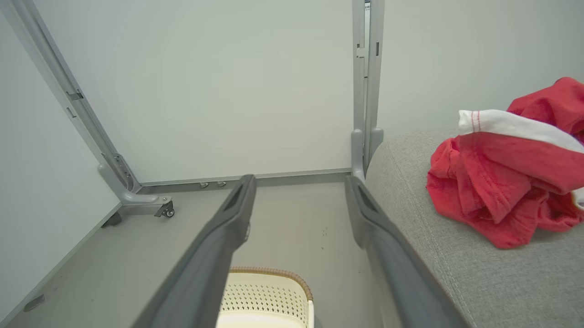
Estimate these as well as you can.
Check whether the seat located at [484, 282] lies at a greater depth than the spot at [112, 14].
no

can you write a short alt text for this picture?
an open gripper points toward white panels, with a cream perforated container below and red and white cloth on a grey padded surface to the right.

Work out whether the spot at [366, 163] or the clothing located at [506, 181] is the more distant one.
the spot at [366, 163]

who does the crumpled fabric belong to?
can't tell from the photo

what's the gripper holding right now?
it isn't holding anything, the fingers are open and empty.

